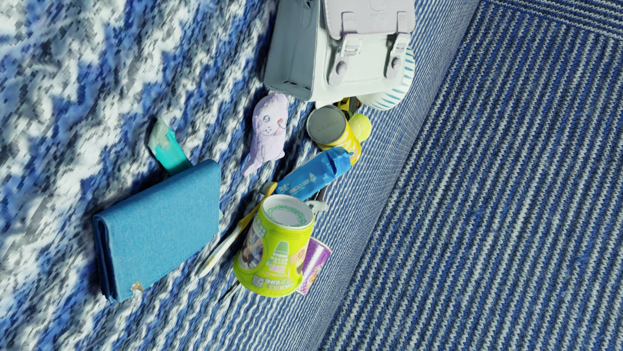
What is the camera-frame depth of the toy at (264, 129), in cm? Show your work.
Opposite edges: (271, 93), (256, 169)
True span parallel to the image plane: about 10.0 cm
Span in pixels = sqrt((271 - 256)^2 + (169 - 93)^2) = 77 px
Focal length: about 450 px
Depth = focal length * true span / span in pixels = 450 * 10.0 / 77 = 58.4 cm
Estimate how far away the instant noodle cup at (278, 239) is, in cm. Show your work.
Opposite edges: (300, 200), (255, 293)
True span parallel to the image plane: about 15.4 cm
Span in pixels = sqrt((300 - 255)^2 + (293 - 200)^2) = 103 px
Depth = focal length * true span / span in pixels = 450 * 15.4 / 103 = 67.3 cm
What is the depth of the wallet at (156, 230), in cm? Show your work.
Opposite edges: (97, 260), (220, 195)
True span parallel to the image plane: about 13.4 cm
Span in pixels = sqrt((220 - 97)^2 + (260 - 195)^2) = 139 px
Depth = focal length * true span / span in pixels = 450 * 13.4 / 139 = 43.4 cm
